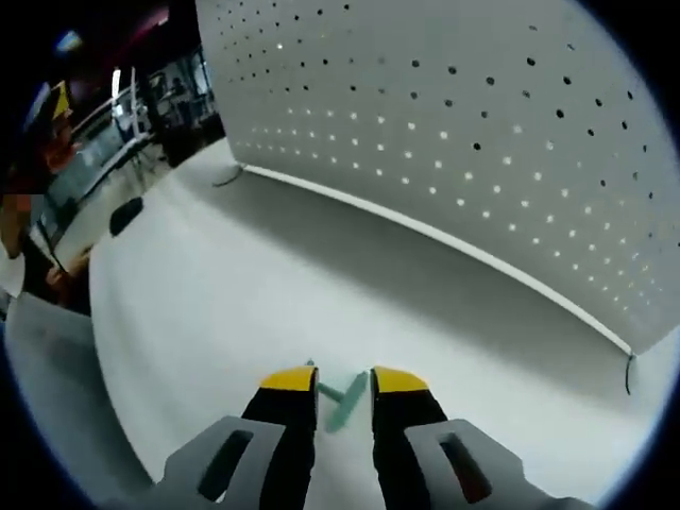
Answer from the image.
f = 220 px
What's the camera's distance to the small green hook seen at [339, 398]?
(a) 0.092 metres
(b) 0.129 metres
b
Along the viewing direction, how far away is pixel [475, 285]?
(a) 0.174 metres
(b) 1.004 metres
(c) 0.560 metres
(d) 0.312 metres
a
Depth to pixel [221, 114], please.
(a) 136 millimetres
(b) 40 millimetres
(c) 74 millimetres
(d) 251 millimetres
d
